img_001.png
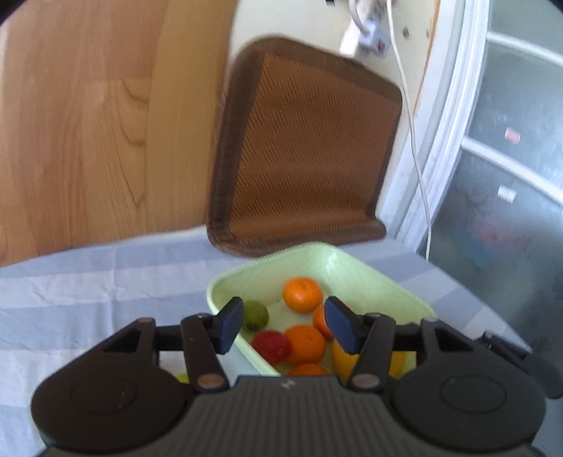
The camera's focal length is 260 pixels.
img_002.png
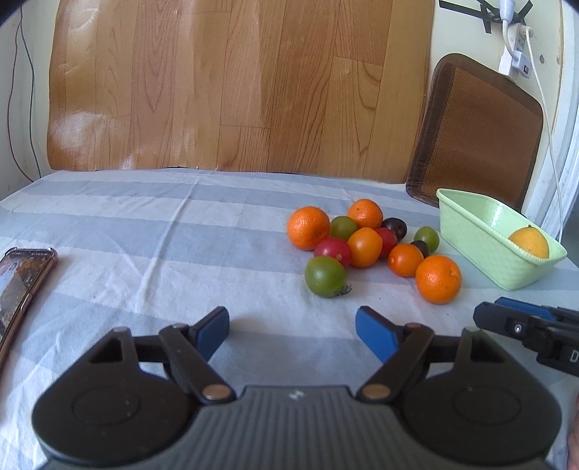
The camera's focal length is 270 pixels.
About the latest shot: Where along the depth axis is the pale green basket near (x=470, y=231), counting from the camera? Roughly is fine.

Roughly 251 mm from the viewpoint.

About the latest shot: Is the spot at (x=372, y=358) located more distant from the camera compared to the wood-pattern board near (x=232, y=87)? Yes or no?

No

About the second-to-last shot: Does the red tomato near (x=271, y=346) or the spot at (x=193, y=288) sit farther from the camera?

The spot at (x=193, y=288) is the more distant one.

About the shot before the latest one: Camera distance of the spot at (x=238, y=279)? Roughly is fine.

Around 229 mm.

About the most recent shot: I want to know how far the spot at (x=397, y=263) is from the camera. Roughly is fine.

About 217 mm from the camera.

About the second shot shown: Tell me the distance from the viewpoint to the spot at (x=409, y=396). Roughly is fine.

Roughly 55 mm from the viewpoint.

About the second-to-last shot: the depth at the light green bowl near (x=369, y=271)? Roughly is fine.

I'd estimate 275 mm.

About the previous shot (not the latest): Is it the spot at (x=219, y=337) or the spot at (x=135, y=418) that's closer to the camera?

That would be the spot at (x=135, y=418).

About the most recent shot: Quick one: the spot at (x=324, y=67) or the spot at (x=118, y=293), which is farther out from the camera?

That's the spot at (x=324, y=67).

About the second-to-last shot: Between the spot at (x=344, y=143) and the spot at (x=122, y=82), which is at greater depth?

Probably the spot at (x=344, y=143).

